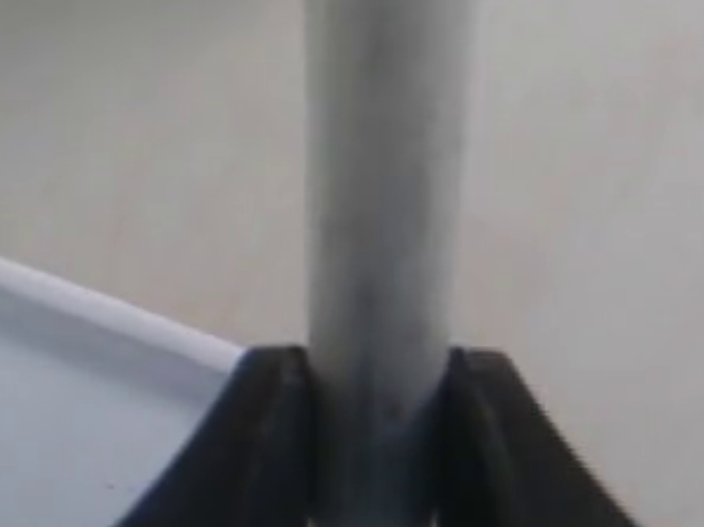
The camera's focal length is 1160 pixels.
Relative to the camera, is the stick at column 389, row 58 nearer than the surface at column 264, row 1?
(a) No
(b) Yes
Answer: (b) Yes
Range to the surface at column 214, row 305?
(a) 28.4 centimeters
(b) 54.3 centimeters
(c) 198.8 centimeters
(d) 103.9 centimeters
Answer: (a) 28.4 centimeters
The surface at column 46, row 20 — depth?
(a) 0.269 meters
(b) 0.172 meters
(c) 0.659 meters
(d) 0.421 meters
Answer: (a) 0.269 meters
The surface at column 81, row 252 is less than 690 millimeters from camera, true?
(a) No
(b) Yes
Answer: (b) Yes
